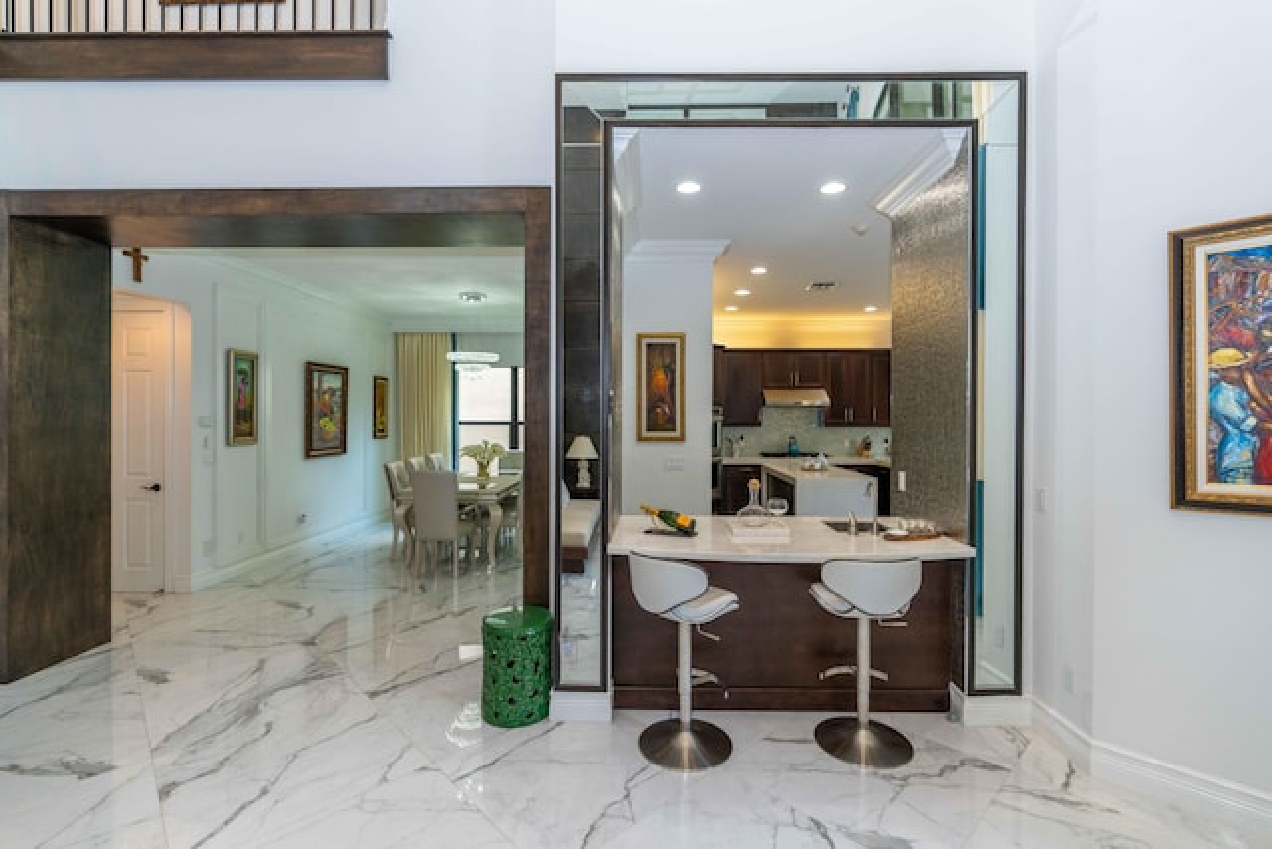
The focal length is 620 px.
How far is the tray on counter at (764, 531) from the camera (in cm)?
300.6
